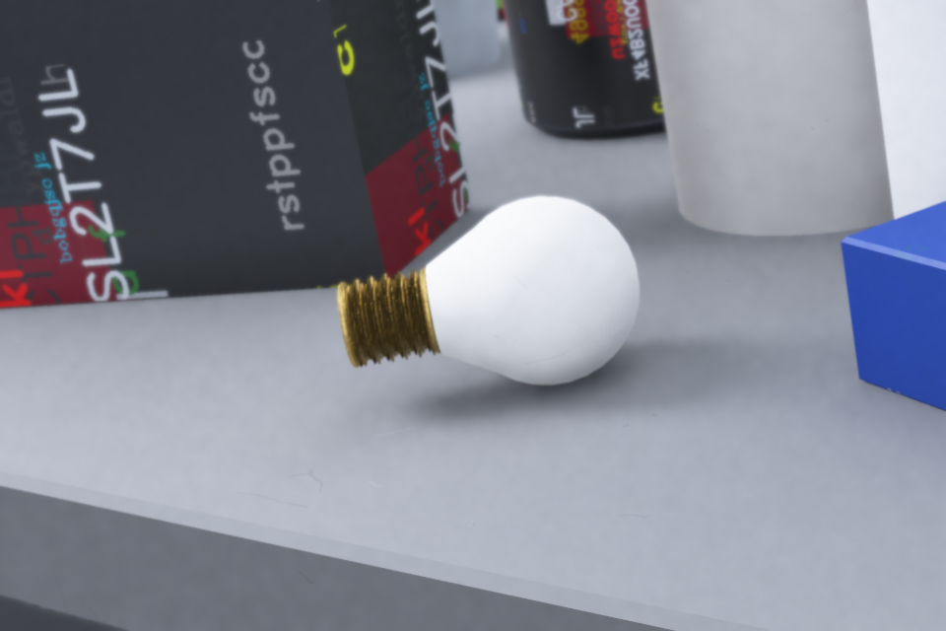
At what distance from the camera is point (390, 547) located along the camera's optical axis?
31.4cm

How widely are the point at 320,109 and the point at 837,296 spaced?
0.125m

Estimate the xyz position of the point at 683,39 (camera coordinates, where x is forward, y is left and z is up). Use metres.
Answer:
(0.427, -0.046, 0.060)

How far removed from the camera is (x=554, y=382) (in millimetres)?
361

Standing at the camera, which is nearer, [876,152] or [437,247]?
[876,152]

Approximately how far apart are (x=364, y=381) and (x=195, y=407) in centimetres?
3.5

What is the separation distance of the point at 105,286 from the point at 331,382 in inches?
4.11

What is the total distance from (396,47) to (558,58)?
0.274 feet

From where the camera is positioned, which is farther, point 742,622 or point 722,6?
point 722,6

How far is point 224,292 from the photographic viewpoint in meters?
0.464

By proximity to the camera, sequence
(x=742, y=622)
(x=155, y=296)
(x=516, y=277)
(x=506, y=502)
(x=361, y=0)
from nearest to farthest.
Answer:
(x=742, y=622) → (x=506, y=502) → (x=516, y=277) → (x=361, y=0) → (x=155, y=296)

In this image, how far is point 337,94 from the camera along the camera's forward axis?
1.425 feet

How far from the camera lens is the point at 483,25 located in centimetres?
65.5

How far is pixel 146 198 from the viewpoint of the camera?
18.20 inches

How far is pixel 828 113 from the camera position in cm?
41.4

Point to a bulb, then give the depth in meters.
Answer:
[506, 297], 0.350 meters

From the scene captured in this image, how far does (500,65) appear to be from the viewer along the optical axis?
660 mm

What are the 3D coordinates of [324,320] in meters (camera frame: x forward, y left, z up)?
(0.432, 0.033, -0.001)
